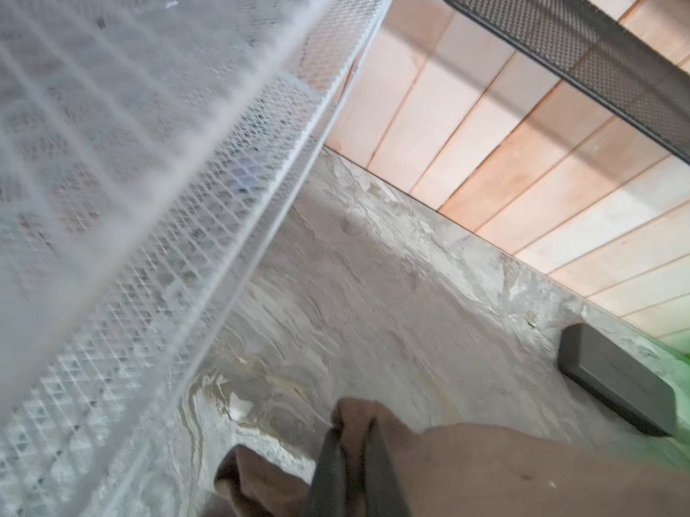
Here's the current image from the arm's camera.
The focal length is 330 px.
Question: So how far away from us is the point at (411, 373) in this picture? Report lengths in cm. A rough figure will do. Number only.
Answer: 36

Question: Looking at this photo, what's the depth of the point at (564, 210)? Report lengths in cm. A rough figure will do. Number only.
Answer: 42

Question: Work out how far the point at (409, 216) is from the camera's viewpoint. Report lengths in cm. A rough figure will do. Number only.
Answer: 44

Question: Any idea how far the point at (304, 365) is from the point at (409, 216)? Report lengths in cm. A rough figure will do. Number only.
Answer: 22

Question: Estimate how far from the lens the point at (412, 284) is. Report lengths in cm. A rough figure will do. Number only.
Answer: 40

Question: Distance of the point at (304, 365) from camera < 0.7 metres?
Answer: yes

